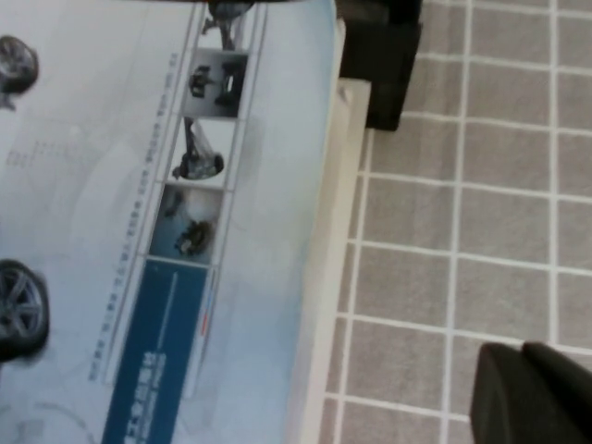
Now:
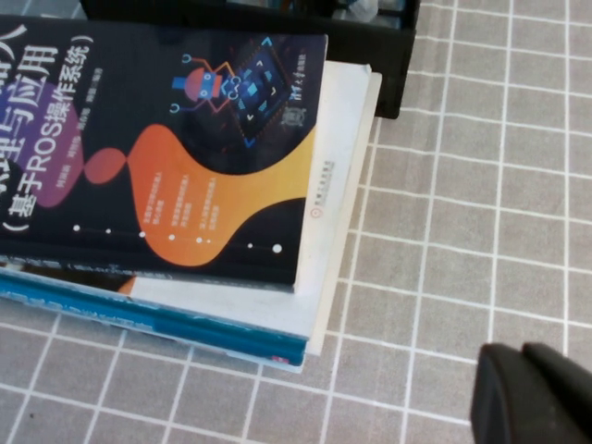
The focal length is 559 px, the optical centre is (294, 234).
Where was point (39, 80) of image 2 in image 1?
out of view
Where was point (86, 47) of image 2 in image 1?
out of view
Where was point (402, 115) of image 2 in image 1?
[404, 124]
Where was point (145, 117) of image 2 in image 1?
out of view
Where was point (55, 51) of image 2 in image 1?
out of view
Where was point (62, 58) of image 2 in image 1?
out of view
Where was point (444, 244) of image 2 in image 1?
[474, 331]
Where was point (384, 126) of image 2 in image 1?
[378, 143]
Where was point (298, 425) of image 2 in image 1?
out of view
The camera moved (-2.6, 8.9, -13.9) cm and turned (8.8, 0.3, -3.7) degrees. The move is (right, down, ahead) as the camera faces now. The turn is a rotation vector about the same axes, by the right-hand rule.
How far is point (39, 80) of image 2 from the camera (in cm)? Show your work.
Match in image 1: out of view, so can't triangulate
Depth by eye: about 36.0 cm
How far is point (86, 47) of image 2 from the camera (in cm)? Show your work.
Match in image 1: out of view, so can't triangulate
Depth by eye: about 36.9 cm
